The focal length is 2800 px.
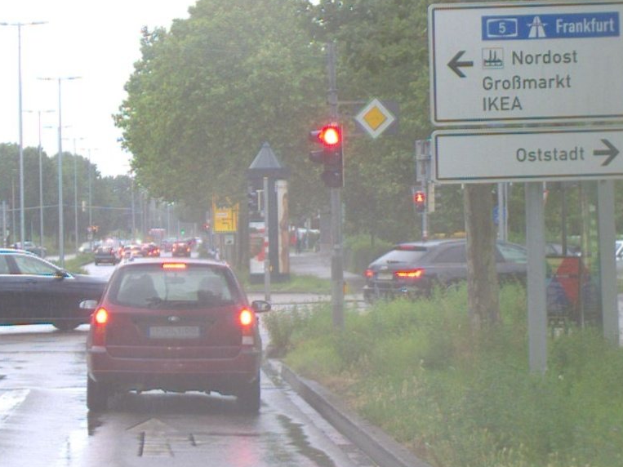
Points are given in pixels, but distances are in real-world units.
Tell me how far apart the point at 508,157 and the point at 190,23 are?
3.30 metres

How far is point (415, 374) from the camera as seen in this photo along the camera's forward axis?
27.3 metres

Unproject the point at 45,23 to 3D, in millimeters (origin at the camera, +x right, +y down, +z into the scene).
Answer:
(-2547, -2002, 26768)

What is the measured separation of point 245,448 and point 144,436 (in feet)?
3.19

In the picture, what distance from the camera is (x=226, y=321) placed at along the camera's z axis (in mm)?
26128

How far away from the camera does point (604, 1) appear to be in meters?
26.9

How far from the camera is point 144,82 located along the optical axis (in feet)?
88.7

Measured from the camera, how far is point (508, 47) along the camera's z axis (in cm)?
2695

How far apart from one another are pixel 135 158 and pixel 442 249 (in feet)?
10.1

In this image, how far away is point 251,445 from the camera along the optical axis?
88.5 feet

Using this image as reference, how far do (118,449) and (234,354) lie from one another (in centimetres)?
149

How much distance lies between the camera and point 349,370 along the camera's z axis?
30.2 meters

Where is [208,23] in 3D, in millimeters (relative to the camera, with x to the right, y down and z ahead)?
(-987, -2004, 26921)

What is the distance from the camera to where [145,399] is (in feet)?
88.6

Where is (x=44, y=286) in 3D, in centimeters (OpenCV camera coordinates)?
(-257, 50, 2679)

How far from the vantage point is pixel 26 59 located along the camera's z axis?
26.8m

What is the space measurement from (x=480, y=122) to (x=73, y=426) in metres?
4.88

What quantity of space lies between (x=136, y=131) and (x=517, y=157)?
3659 mm
